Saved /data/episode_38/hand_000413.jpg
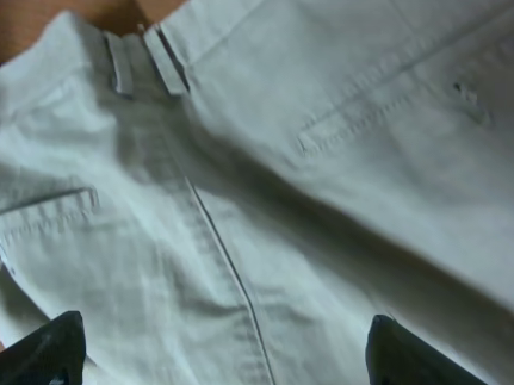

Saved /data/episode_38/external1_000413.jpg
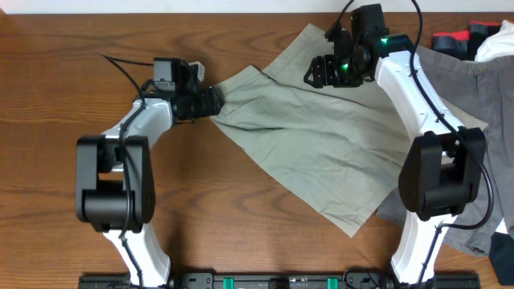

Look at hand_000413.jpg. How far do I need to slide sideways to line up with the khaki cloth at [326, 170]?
My estimate is 49 millimetres right.
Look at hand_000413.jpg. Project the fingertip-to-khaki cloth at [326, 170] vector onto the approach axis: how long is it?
112 millimetres ahead.
